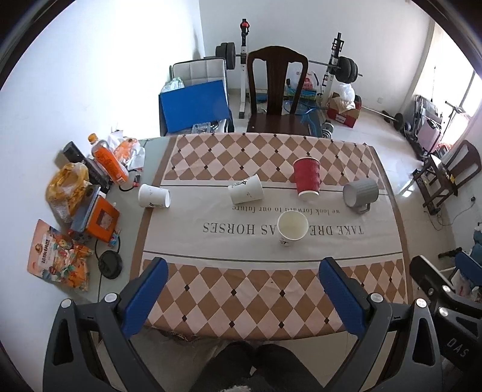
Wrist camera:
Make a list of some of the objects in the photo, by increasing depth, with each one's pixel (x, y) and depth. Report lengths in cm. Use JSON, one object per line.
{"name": "black round device", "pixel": [110, 263], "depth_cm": 44.0}
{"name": "white paper cup", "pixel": [292, 226], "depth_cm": 44.6}
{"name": "orange box", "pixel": [101, 224], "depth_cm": 45.4}
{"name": "gray mug", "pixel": [358, 195], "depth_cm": 47.9}
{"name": "white paper cup", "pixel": [149, 196], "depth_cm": 50.5}
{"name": "white paper cup", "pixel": [250, 189], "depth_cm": 50.7}
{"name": "red paper cup", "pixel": [307, 169], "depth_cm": 52.1}
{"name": "dark wooden chair", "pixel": [277, 58], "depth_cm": 95.8}
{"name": "blue board", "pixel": [183, 108], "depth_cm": 108.9}
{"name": "barbell", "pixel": [346, 71], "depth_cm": 136.3}
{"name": "red cardboard box", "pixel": [348, 118], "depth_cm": 180.9}

